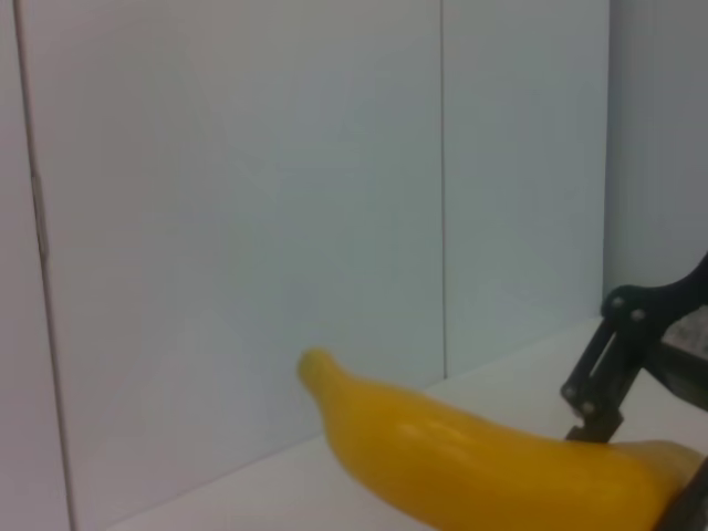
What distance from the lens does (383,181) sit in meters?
0.585

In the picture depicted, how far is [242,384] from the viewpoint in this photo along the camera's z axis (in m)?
0.499

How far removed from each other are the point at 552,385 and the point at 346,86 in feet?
1.156

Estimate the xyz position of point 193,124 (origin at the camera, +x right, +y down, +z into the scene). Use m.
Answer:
(-0.101, -0.095, 0.444)

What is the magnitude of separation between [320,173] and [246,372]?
164 mm

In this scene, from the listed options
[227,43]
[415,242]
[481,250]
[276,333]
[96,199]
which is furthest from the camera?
[481,250]

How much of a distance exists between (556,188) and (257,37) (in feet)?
1.538

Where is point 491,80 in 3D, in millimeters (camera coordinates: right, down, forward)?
(147, -191, 687)

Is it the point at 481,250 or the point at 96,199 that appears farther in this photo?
the point at 481,250

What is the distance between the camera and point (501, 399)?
24.88 inches

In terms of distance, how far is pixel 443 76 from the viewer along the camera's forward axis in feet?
2.062

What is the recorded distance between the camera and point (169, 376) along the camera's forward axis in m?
0.454

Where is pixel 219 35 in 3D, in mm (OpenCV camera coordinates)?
(-84, -155, 451)

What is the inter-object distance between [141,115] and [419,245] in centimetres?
29.9

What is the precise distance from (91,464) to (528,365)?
47.0 cm

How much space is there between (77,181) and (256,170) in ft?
0.425

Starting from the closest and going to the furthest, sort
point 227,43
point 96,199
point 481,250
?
point 96,199 < point 227,43 < point 481,250

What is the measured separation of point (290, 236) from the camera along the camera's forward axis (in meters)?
0.515

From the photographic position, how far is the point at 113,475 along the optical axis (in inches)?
17.08

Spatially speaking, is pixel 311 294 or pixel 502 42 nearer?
pixel 311 294

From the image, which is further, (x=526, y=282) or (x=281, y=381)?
(x=526, y=282)

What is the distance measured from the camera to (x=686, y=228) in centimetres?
86.2

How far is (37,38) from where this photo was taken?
1.214 ft
